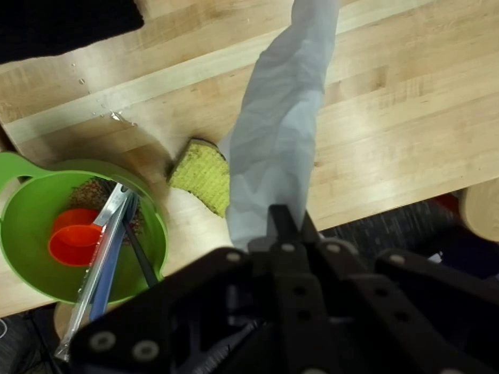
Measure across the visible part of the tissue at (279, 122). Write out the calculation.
Real span ≈ 3.5 cm
Endpoints: (238, 116), (315, 129)
Span in the image = √((315 - 238)² + (129 - 116)²) = 78 px
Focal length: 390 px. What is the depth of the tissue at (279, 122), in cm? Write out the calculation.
Distance from the camera = focal length · real span / span in the image = 390 · 3.5 / 78 = 17.5 cm
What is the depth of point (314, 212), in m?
0.554
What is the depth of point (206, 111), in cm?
47.4
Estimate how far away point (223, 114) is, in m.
0.477
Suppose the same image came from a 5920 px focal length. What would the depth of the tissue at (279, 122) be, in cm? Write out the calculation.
Distance from the camera = focal length · real span / span in the image = 5920 · 3.5 / 78 = 265.6 cm
